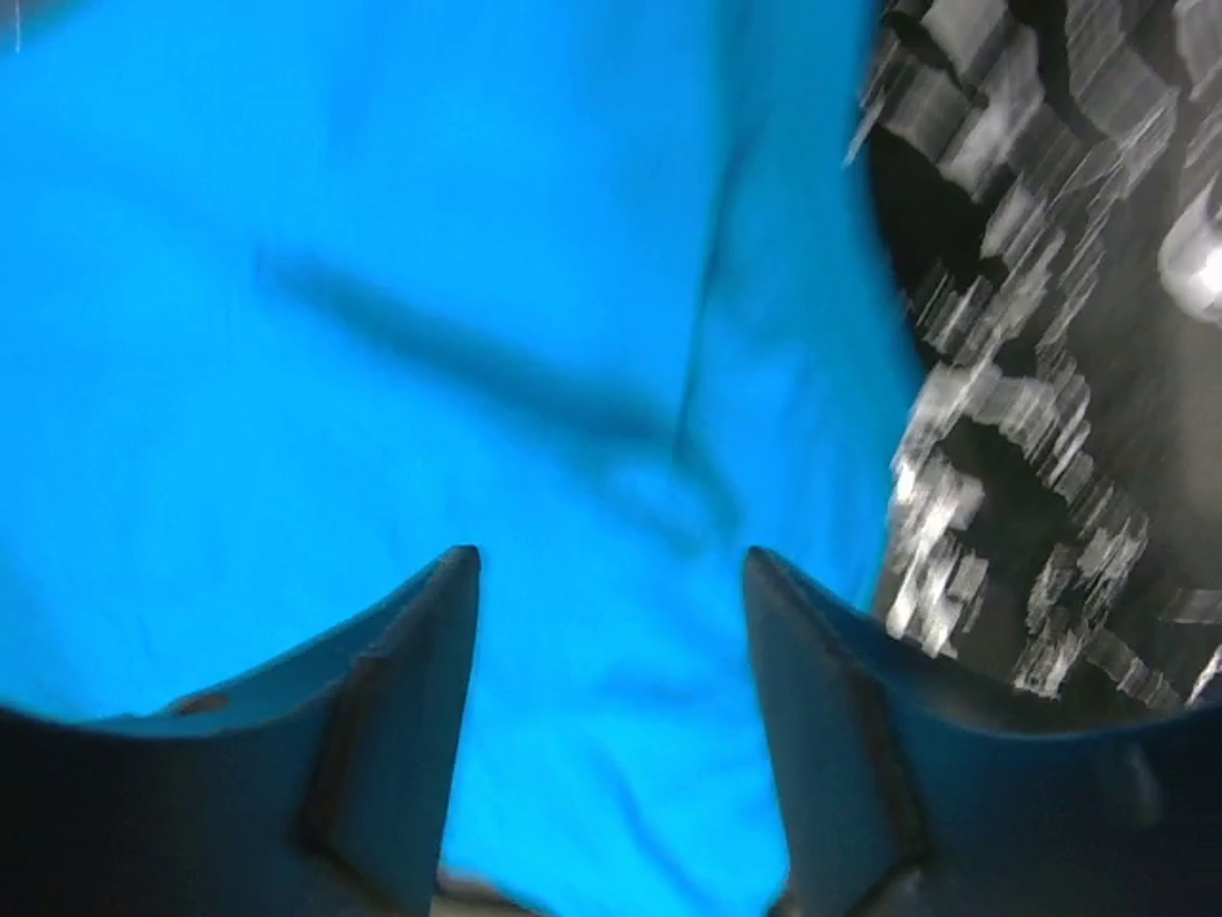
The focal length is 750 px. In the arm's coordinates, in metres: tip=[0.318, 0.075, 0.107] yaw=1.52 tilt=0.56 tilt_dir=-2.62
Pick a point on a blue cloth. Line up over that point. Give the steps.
Blue cloth: pixel (379, 281)
Going straight down, the gripper lands at: (712, 414)
Error right in the picture ~ -0.112 m
Error up in the picture ~ 0.036 m
Picture right, in the arm's axes = (cos(yaw), sin(yaw)) = (cos(1.52), sin(1.52)) = (0.051, 0.999)
Picture up, in the arm's axes = (-sin(yaw), cos(yaw)) = (-0.999, 0.051)
Move = error right * picture right + error up * picture up = -0.112 * (0.051, 0.999) + 0.036 * (-0.999, 0.051) = (-0.042, -0.110) m
Goal = tip + move = (0.318, 0.075) + (-0.042, -0.110) = (0.276, -0.035) m
Distance to move = sqrt((-0.042)**2 + (-0.110)**2) = 0.118 m
Already lined up (within 0.02 m)? 0.118 >= 0.02, so no
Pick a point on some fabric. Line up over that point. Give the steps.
Fabric: pixel (1045, 144)
Going straight down, the gripper lands at: (712, 414)
Error right in the picture ~ 0.079 m
Error up in the picture ~ 0.077 m
Picture right, in the arm's axes = (cos(yaw), sin(yaw)) = (cos(1.52), sin(1.52)) = (0.051, 0.999)
Picture up, in the arm's axes = (-sin(yaw), cos(yaw)) = (-0.999, 0.051)
Move = error right * picture right + error up * picture up = 0.079 * (0.051, 0.999) + 0.077 * (-0.999, 0.051) = (-0.073, 0.083) m
Goal = tip + move = (0.318, 0.075) + (-0.073, 0.083) = (0.245, 0.158) m
Distance to move = sqrt((-0.073)**2 + 0.083**2) = 0.111 m
Already lined up (within 0.02 m)? 0.111 >= 0.02, so no
